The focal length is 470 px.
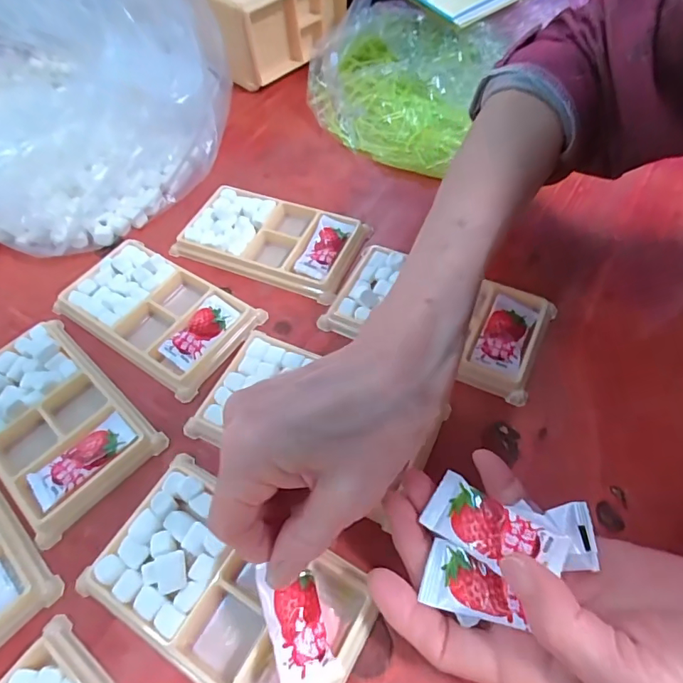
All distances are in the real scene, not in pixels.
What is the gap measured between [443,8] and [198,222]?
0.291m

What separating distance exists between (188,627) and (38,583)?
0.083 m

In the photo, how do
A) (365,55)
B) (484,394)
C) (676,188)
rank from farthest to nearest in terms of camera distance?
(365,55) > (676,188) > (484,394)

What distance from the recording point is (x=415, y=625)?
194 mm

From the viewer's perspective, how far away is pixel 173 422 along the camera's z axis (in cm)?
28.5

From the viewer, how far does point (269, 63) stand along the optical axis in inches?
18.86

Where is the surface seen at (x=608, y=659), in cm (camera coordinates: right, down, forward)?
(8.9, 10.6, 15.6)

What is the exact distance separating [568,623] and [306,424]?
0.374 ft

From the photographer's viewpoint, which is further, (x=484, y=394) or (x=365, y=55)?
(x=365, y=55)

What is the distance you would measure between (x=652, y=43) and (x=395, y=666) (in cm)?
31.2

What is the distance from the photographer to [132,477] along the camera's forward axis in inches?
10.49

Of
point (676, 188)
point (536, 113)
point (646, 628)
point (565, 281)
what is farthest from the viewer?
point (676, 188)

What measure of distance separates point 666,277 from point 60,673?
1.366ft

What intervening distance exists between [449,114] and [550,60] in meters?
0.164

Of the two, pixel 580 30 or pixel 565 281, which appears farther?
pixel 565 281

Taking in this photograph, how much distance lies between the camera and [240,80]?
1.586 feet

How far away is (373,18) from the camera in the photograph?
1.444ft

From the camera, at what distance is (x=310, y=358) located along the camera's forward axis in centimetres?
29.2

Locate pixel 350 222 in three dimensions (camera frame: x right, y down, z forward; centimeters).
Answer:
(0.7, -9.1, 36.0)

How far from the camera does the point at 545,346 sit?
297mm

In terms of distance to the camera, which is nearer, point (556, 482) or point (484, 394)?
point (556, 482)

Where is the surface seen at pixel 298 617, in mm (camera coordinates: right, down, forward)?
(-18, 117, 200)

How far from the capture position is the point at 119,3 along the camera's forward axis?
40.6 cm
